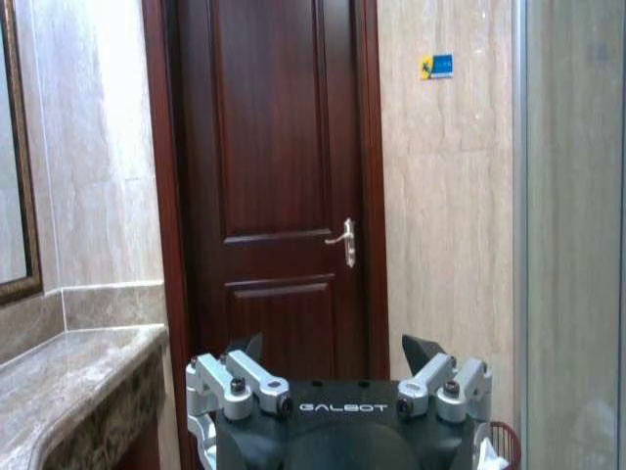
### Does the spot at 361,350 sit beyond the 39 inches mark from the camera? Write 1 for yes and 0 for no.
1

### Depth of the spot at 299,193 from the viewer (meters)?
The spot at 299,193 sits about 1.268 meters away.

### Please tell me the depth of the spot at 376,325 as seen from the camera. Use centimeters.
Maybe 117.4 centimeters.

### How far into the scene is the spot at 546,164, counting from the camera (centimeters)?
Looks like 108.6 centimeters.

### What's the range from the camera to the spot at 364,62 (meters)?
Around 1.150 meters.

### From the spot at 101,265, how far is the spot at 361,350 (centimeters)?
Best guess: 101.5 centimeters.

